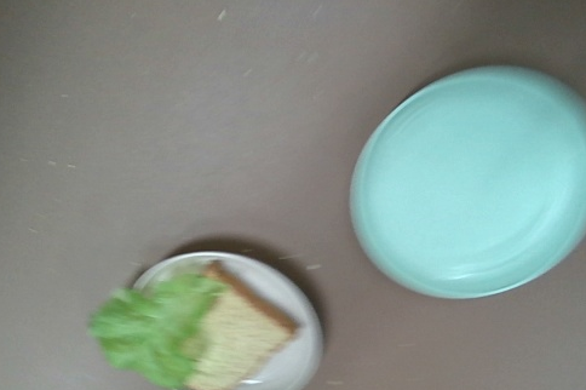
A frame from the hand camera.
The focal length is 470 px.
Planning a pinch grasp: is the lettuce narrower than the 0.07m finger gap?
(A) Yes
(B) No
(B) No
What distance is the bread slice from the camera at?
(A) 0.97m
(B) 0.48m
(B) 0.48m
